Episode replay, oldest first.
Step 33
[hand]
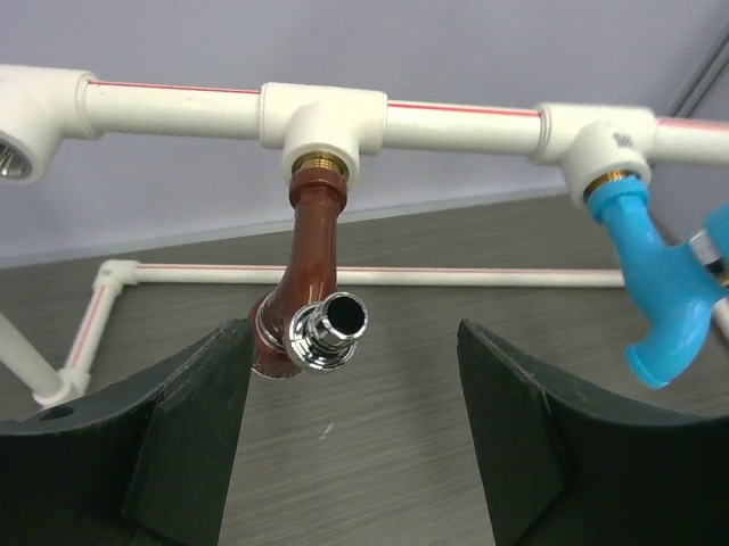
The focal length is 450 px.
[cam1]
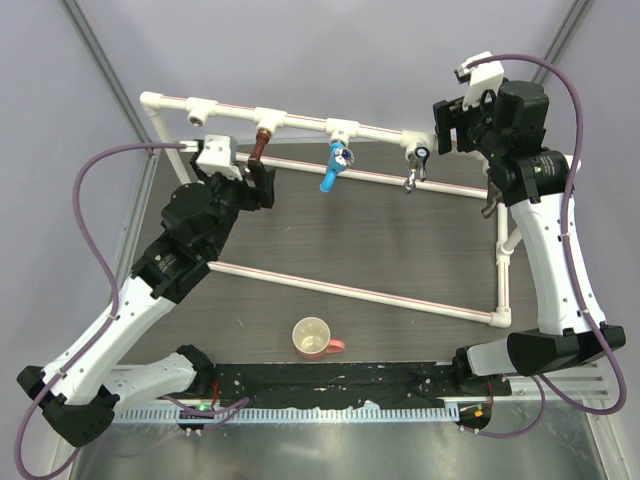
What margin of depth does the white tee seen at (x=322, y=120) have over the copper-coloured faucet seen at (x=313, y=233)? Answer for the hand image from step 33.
3.0 cm.

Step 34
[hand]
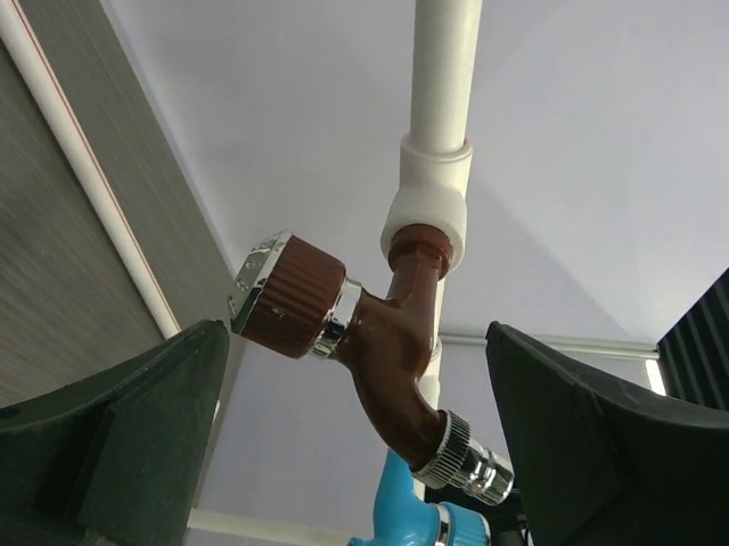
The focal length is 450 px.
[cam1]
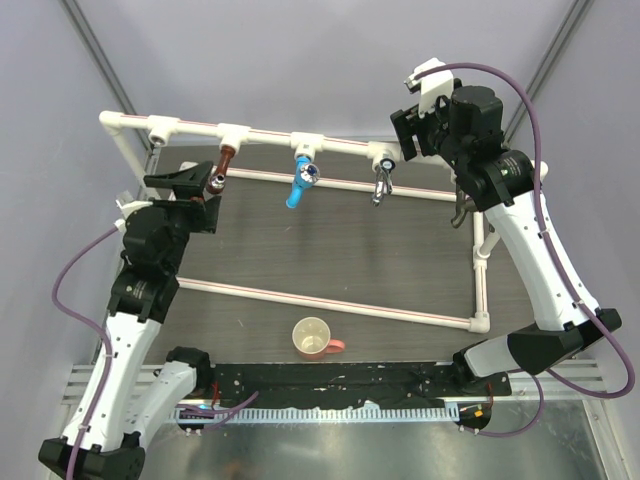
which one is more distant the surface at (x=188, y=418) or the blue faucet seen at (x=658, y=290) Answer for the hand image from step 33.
The blue faucet seen at (x=658, y=290).

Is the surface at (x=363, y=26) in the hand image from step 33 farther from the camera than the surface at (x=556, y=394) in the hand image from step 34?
Yes.

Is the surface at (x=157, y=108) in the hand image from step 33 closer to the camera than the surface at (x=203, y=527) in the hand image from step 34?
Yes.

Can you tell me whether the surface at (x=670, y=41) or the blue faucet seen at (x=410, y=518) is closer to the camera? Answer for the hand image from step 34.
The blue faucet seen at (x=410, y=518).

